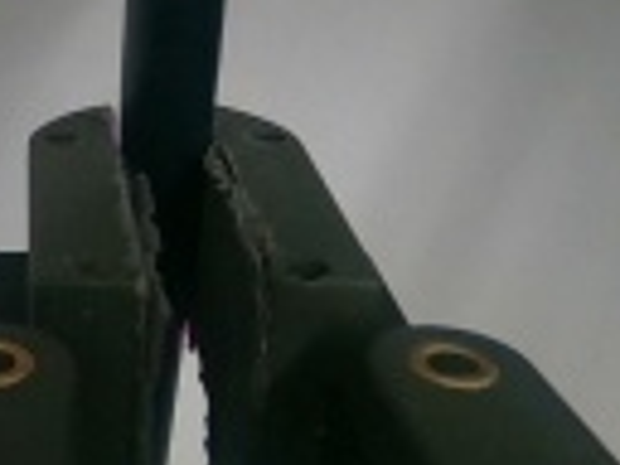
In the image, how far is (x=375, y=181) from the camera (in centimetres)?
23.0

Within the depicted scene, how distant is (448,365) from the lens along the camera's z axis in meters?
0.080

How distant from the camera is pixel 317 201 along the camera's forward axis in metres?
0.096

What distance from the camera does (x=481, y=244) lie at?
232 millimetres

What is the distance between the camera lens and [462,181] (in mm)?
237

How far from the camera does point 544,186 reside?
0.796 ft

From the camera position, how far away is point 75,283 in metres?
0.079

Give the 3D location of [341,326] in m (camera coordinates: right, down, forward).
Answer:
(0.002, 0.007, 0.083)

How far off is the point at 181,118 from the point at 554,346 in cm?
14.2

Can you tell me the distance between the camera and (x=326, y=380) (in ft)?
0.273

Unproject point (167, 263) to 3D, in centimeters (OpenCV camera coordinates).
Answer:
(-1.5, 0.3, 11.3)

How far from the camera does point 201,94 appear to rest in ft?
0.334

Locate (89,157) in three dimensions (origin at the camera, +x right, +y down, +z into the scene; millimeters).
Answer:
(-22, -7, 102)
